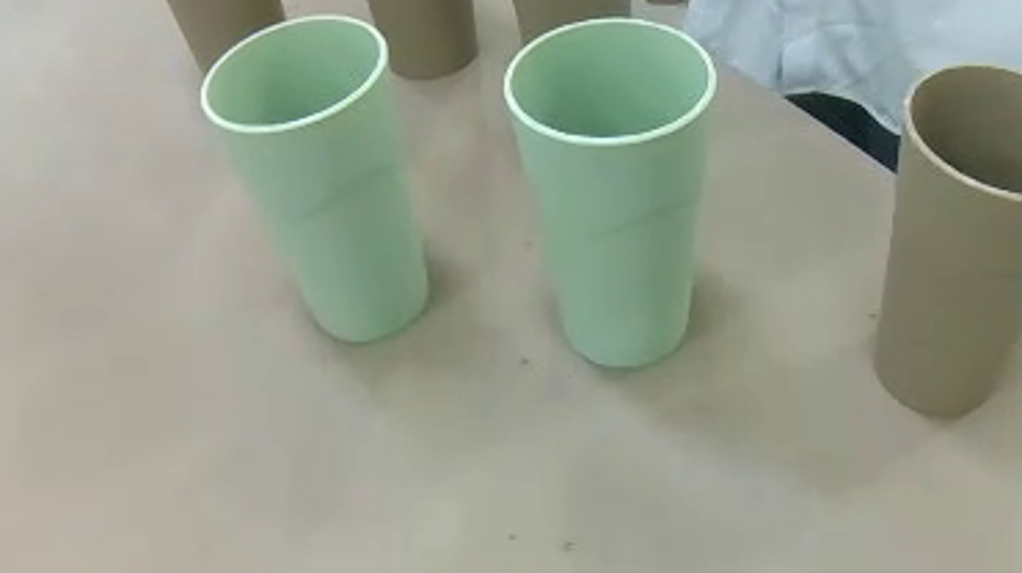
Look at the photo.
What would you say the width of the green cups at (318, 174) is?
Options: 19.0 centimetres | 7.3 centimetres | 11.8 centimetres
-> 7.3 centimetres
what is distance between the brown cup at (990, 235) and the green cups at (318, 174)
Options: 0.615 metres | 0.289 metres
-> 0.289 metres
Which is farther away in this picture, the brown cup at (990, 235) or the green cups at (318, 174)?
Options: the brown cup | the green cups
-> the green cups
